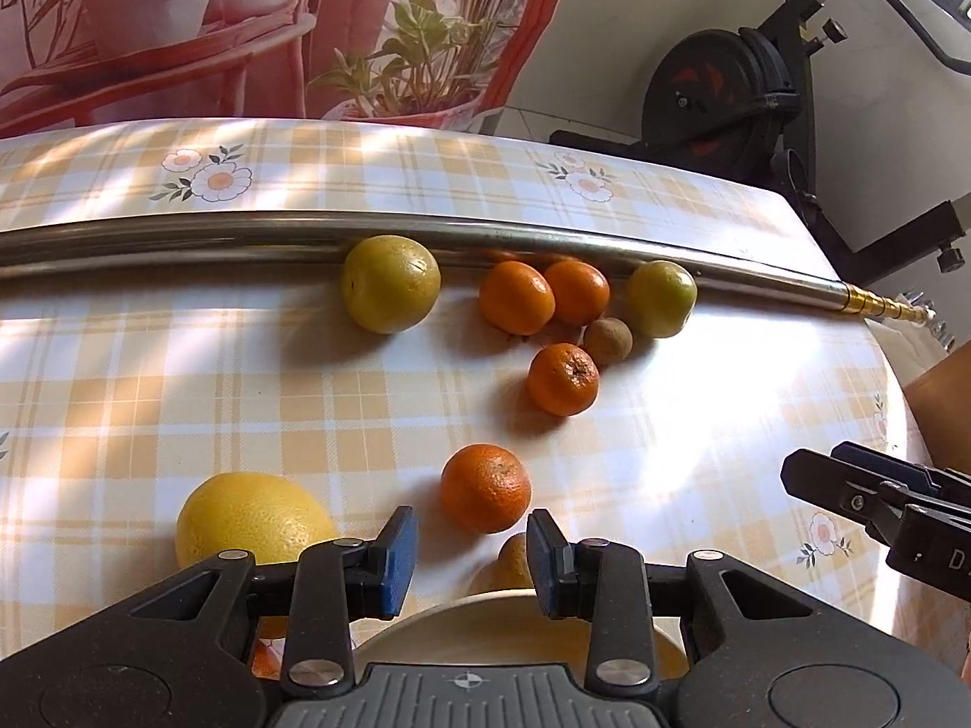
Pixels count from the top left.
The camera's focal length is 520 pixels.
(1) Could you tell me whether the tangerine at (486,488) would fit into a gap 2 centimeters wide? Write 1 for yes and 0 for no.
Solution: 0
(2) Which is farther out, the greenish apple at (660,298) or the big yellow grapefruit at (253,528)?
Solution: greenish apple
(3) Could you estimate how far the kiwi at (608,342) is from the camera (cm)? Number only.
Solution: 27.1
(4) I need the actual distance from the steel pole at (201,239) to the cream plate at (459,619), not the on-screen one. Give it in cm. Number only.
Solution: 21.1
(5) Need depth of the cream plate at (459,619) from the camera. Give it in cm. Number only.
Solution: 17.8
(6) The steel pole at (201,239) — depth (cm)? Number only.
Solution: 22.6
